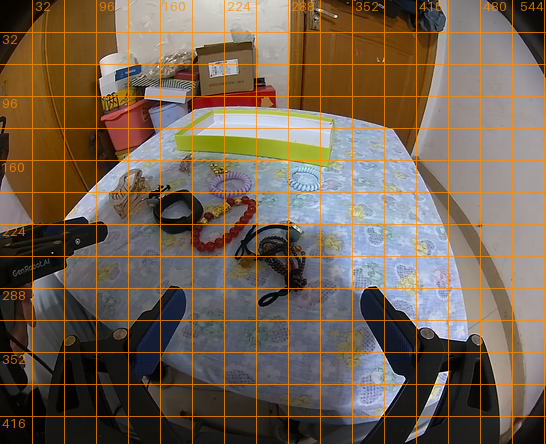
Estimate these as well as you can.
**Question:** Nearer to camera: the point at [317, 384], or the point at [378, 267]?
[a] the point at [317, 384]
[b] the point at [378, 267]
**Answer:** a

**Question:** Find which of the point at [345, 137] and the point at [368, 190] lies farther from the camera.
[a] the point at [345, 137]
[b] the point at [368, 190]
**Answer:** a

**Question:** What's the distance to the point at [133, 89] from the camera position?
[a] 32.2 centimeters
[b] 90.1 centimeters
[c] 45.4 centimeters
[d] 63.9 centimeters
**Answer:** d

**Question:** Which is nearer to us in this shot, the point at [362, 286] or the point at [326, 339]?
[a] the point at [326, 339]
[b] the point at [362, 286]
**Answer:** a

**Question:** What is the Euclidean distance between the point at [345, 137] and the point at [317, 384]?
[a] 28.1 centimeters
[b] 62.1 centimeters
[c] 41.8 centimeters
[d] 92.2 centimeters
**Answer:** c

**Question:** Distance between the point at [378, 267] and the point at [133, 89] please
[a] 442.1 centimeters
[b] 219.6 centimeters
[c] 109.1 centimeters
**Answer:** c

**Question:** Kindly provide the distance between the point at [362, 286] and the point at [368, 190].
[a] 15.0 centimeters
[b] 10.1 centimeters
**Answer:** a

